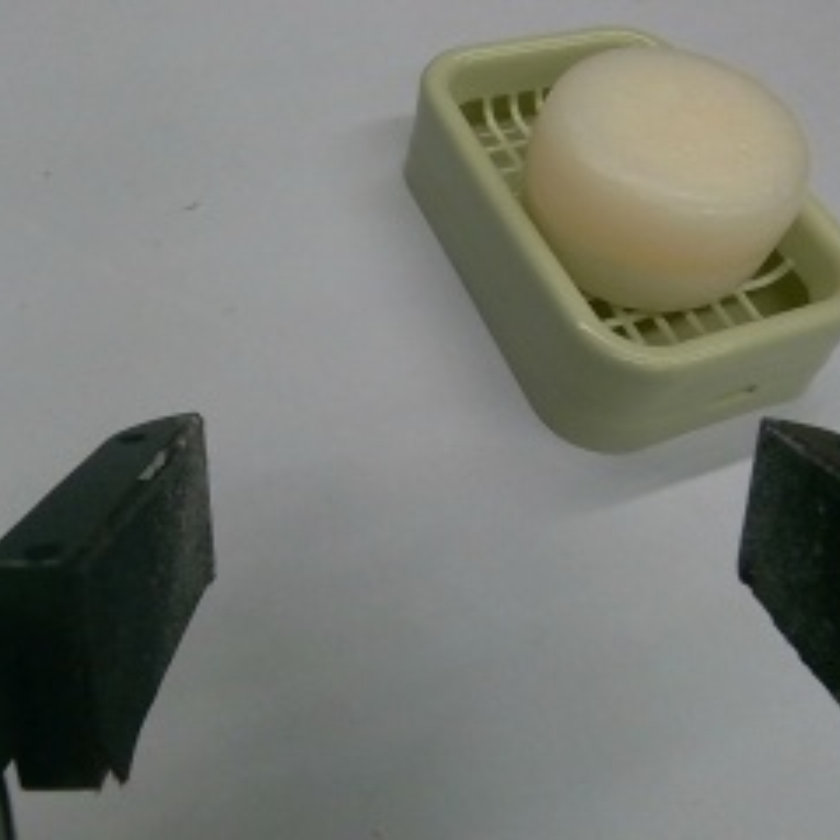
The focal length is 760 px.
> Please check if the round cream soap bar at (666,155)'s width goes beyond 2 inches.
yes
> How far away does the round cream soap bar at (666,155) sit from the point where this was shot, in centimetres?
about 17 centimetres
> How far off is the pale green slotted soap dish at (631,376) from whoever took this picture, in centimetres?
about 17 centimetres
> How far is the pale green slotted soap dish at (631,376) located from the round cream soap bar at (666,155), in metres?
about 0.05 metres
